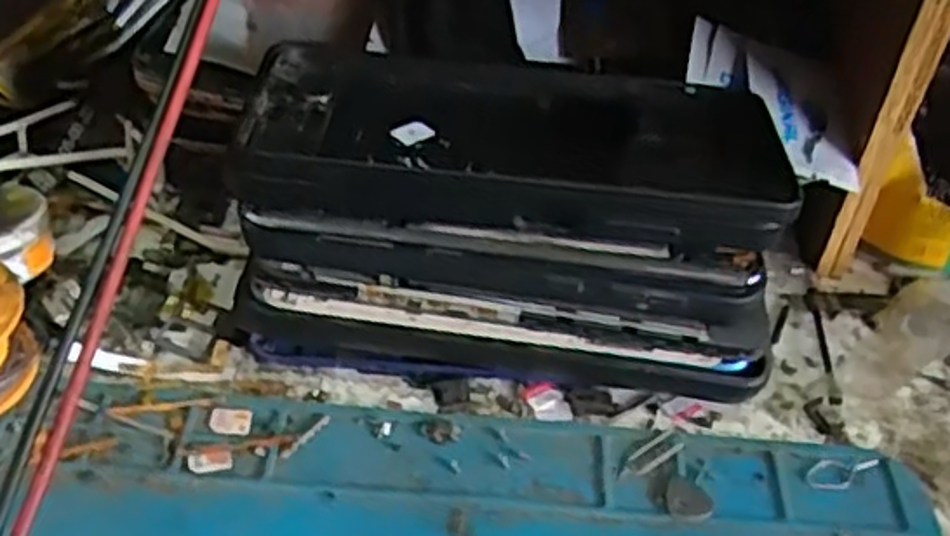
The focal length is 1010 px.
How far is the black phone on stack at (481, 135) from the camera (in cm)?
32.0
